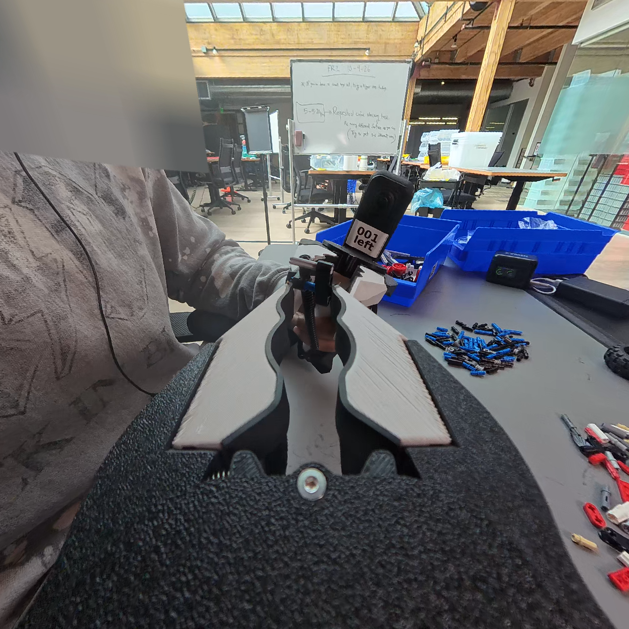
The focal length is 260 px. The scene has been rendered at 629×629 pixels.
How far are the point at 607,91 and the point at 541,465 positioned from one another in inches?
245.64

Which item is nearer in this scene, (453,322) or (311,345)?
(311,345)

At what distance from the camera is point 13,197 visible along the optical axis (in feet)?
0.57

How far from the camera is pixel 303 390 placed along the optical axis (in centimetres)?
30.6

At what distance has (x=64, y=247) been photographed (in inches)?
7.79

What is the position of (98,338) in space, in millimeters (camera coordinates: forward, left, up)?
(215, 176, -20)

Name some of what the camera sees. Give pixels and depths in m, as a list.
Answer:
- black tyre [618,360]: 0.322 m
- ribbed rod [311,320]: 0.172 m

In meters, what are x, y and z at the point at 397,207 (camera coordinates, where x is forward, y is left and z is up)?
(0.258, -0.081, 0.104)

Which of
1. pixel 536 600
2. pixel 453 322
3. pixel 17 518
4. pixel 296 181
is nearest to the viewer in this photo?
pixel 536 600

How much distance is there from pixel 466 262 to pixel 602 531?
51.3 cm

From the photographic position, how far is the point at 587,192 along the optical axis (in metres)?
4.17

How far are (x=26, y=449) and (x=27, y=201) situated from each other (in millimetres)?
164

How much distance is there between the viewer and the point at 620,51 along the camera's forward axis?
360.8 centimetres

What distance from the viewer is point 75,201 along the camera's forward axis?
21.9 cm

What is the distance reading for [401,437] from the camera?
64 mm

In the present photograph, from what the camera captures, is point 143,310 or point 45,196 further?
point 143,310

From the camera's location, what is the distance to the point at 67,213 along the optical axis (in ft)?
0.68

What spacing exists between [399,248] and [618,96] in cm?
563.8
